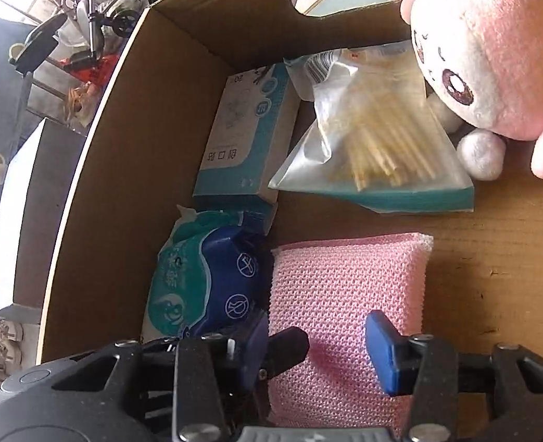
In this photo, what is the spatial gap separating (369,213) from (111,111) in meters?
0.200

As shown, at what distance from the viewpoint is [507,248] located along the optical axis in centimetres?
17.4

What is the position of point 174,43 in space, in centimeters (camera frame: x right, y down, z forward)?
(-8.6, -15.1, 30.3)

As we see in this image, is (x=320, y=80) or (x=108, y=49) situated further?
(x=108, y=49)

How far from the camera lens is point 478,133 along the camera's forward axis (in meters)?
0.180

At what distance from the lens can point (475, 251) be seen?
0.608ft

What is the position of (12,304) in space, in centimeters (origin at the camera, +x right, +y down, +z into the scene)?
(-71.7, 22.0, 87.8)

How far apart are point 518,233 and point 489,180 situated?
3.4cm

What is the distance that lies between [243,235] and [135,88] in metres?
0.148

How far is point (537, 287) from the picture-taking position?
0.159 m

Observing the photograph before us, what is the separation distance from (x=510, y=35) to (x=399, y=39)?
122 mm

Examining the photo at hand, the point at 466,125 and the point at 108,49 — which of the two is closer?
the point at 466,125

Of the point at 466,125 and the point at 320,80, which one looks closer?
the point at 466,125

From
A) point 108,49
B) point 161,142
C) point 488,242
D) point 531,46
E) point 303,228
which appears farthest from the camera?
point 108,49

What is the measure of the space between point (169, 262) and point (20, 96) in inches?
89.04

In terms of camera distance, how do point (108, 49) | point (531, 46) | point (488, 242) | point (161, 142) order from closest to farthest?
point (531, 46) → point (488, 242) → point (161, 142) → point (108, 49)

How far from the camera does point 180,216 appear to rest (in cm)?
31.6

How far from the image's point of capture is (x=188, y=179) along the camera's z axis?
32.2cm

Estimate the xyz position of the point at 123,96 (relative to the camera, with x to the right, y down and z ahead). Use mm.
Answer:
(-115, -94, 275)

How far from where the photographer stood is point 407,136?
201mm

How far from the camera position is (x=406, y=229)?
0.696ft

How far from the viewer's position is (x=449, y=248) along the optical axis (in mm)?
195

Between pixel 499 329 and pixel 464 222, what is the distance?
0.061m
